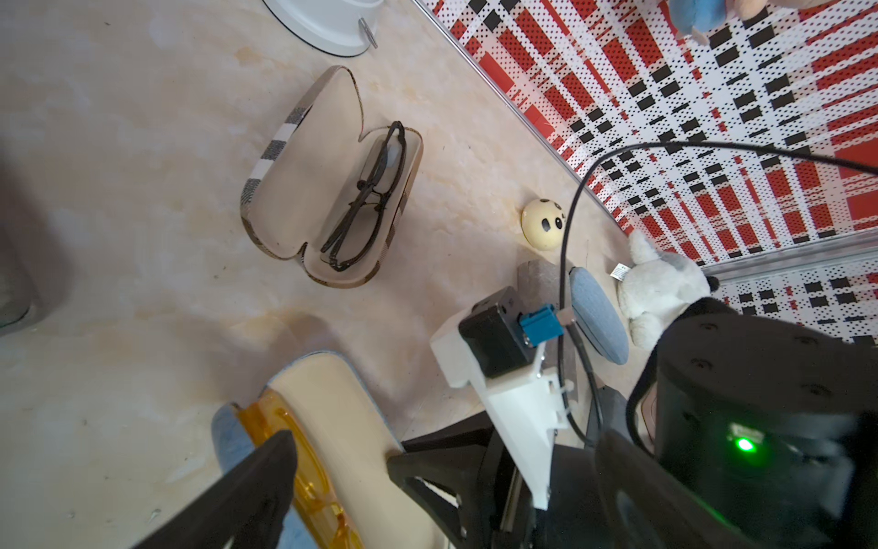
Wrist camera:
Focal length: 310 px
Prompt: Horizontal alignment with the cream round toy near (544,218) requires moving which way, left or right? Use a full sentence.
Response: Compared with the jaws, the cream round toy near (544,218) is off to the right.

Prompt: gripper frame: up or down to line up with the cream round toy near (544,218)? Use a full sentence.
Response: In the gripper's frame, the vertical direction toward the cream round toy near (544,218) is down.

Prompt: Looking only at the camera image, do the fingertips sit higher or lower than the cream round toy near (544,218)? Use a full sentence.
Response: In the camera image, the fingertips appear lower than the cream round toy near (544,218).

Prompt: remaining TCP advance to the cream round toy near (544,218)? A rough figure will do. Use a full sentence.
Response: The forward offset of the cream round toy near (544,218) from the gripper's fingertips along the gripper's axis is 33 cm.

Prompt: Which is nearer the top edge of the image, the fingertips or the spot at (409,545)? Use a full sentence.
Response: The fingertips are closer to the top edge than the spot at (409,545).

